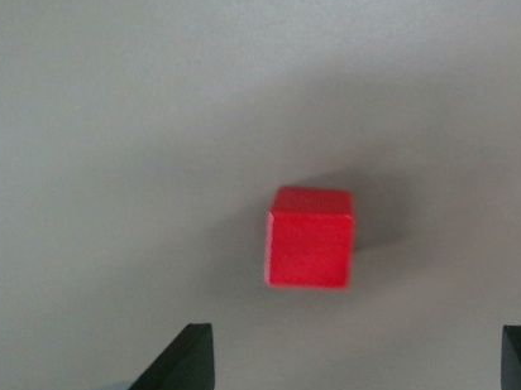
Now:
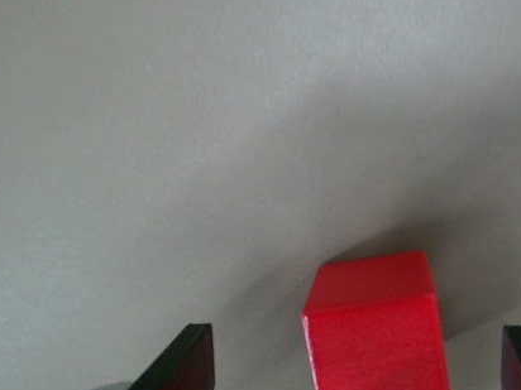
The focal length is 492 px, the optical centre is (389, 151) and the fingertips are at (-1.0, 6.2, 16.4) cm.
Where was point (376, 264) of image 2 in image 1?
[318, 192]
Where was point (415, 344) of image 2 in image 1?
[334, 244]
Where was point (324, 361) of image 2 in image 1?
[276, 242]
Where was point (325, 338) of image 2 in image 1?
[280, 229]
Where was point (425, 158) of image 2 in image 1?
[370, 124]
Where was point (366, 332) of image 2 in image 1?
[306, 231]
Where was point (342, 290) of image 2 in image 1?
[295, 203]
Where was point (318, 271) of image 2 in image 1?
[278, 188]
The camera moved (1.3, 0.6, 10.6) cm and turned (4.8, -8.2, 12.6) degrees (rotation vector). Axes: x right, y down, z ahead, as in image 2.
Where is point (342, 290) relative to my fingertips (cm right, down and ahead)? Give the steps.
Match in image 1: (295, 203)
Lens distortion: small
Without the rotation = (295, 203) rotated by (-4.8, 8.2, -12.6) degrees = (383, 255)
Disparity in x = 383 − 342 = 41 px
Pixels from centre = 383 − 389 = -6 px
Depth = (focal length × move right − pixels from centre × move ahead) ÷ disparity = (492 × 1.3 − (-6) × 10.6) ÷ 41 = (639.6 − (-63.6)) ÷ 41 = 703.2 ÷ 41 = 17.2 cm
Right of the camera = (x − centre x) × depth ÷ focal length = (342 − 389) × 17.2 ÷ 492 = -1.6 cm
Down from the camera = (y − centre y) × depth ÷ focal length = (290 − 151) × 17.2 ÷ 492 = 4.9 cm
From the fingertips = (right, down, depth) − fingertips = (-1.6, 4.9, 17.2) − (-1.0, 6.2, 16.4) = (-0.6, -1.3, 0.8) cm
Between the fingers? maybe
